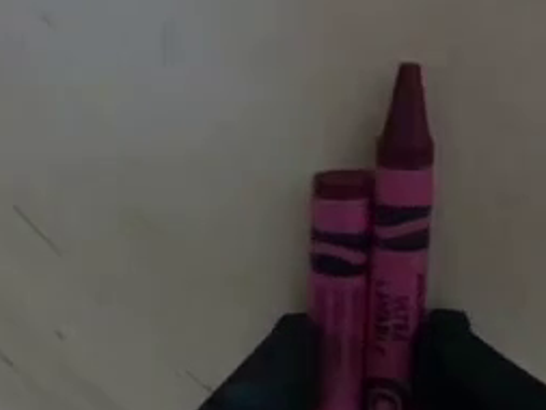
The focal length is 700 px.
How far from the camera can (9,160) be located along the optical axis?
4.23 inches

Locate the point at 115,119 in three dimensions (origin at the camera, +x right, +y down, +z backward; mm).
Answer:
(-23, -12, -102)

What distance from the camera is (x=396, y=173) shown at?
91 millimetres

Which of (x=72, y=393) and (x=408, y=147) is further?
(x=72, y=393)

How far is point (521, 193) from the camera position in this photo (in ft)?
0.309

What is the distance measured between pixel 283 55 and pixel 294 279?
0.032 meters

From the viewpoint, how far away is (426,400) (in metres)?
0.092

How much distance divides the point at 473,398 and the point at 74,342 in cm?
6.6

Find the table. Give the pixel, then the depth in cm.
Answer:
(33, 85), 10.3 cm

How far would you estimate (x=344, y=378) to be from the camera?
9.8cm

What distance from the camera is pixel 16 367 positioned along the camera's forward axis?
118mm

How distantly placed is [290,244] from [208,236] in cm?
1.2

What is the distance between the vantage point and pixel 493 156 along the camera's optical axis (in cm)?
9.4

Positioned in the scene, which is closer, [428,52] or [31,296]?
[428,52]

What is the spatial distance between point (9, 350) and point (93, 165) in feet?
0.120

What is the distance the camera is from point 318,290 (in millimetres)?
97

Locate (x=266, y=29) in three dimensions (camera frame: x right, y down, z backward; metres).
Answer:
(-0.001, -0.024, -0.095)
